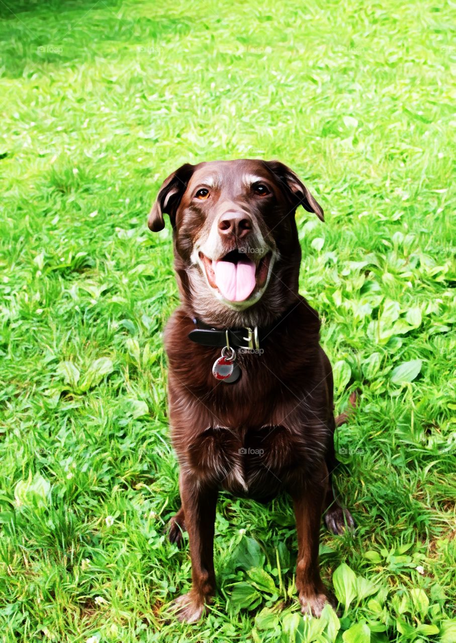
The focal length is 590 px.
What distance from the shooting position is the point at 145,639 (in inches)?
78.3

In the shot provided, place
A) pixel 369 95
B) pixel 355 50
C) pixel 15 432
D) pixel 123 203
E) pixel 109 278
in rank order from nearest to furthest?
pixel 15 432 < pixel 109 278 < pixel 123 203 < pixel 369 95 < pixel 355 50

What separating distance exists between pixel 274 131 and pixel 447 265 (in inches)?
97.6

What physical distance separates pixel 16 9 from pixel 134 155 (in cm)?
787

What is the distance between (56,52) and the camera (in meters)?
8.05

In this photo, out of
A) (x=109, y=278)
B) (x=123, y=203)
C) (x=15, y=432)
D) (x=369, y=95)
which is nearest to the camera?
(x=15, y=432)

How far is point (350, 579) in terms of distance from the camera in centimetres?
200

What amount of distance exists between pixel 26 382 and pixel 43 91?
17.0 feet

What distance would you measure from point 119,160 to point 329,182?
195 centimetres

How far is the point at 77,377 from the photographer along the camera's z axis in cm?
302

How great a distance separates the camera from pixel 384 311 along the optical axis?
310 cm

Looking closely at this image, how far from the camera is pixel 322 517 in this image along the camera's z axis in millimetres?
2365

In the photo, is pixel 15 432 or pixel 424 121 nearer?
pixel 15 432

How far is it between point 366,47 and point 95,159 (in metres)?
3.73

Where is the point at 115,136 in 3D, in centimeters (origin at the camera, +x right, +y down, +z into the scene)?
(-110, -180, 572)

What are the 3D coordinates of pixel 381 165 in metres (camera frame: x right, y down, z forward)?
(1.19, -1.21, 4.55)

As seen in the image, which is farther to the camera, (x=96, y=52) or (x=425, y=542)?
(x=96, y=52)

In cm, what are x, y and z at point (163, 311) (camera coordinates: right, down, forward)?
(-37, -6, 338)

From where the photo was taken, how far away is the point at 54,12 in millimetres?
10672

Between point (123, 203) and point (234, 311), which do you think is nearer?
point (234, 311)

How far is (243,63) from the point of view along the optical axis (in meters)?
7.06

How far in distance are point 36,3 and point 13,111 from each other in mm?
6215

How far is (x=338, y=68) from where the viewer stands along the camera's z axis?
21.1ft
